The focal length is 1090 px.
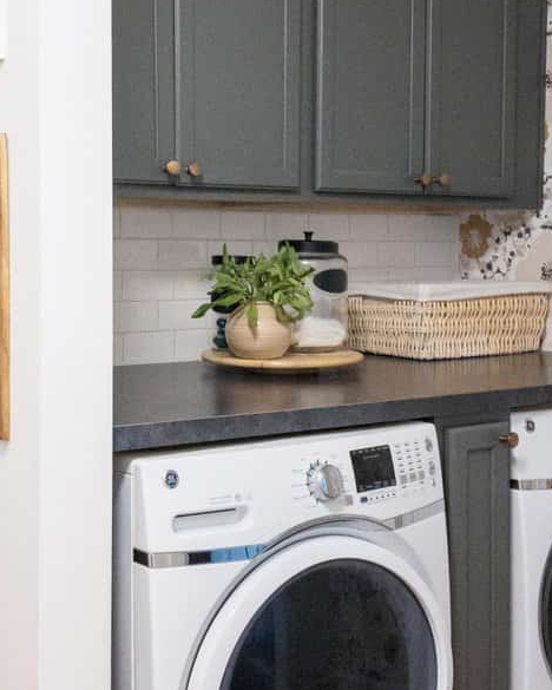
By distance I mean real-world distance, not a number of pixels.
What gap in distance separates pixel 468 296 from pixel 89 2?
148 cm

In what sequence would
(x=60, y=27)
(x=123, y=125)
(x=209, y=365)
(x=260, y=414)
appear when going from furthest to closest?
(x=209, y=365)
(x=123, y=125)
(x=260, y=414)
(x=60, y=27)

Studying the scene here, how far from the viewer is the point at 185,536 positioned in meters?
1.67

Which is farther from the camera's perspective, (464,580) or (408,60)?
(408,60)

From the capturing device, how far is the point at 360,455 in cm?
191

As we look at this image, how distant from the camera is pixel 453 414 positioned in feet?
6.97

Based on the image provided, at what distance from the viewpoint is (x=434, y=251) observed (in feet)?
10.5

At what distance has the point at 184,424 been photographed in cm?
172

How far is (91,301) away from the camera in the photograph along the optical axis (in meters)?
1.55

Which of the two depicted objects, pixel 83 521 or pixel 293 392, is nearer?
pixel 83 521

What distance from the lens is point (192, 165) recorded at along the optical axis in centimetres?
227

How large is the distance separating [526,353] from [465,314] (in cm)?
28

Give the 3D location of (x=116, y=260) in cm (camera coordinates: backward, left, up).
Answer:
(-257, 38, 20)

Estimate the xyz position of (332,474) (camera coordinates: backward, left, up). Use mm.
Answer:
(-1854, -94, -218)

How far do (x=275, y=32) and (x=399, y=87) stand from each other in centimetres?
39

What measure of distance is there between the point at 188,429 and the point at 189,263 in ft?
3.40

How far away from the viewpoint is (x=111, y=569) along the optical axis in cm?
165

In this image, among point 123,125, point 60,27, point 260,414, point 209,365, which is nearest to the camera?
point 60,27

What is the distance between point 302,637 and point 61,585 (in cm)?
45

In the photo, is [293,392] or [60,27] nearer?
[60,27]

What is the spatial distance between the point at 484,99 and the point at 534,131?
212mm

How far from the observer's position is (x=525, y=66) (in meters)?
2.89

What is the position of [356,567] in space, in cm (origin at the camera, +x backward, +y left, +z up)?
(-187, -14, -38)
